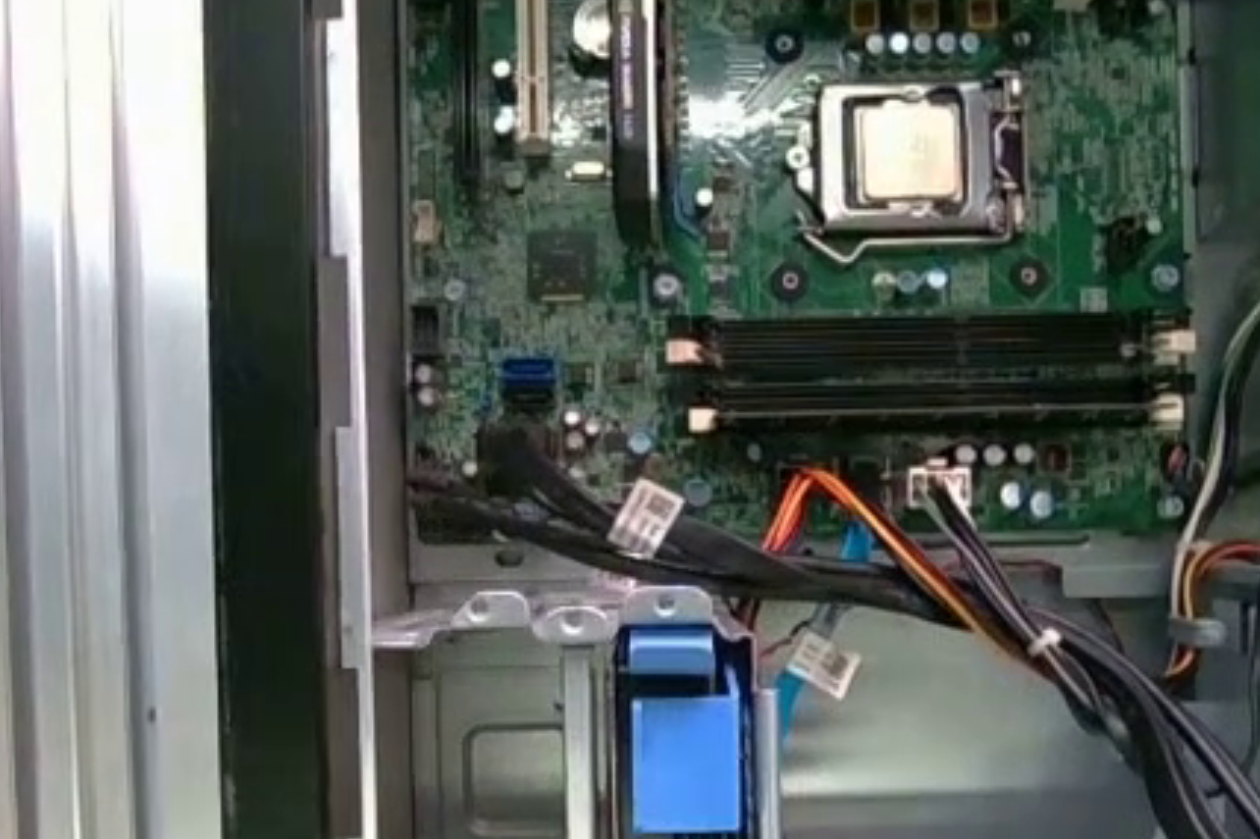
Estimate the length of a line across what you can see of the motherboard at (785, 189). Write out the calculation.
Real size: about 24.3 cm
Edge pixels: (410, 189), (1181, 189)
Size in the image = 1181 - 410 = 771 px
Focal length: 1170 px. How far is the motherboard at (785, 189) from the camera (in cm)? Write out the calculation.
Distance = focal length * real size / size in the image = 1170 * 24.3 / 771 = 36.9 cm
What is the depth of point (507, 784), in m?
0.379
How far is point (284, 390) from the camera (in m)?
0.208
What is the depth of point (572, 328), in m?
0.364
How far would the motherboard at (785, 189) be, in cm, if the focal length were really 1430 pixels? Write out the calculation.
Distance = focal length * real size / size in the image = 1430 * 24.3 / 771 = 45.1 cm
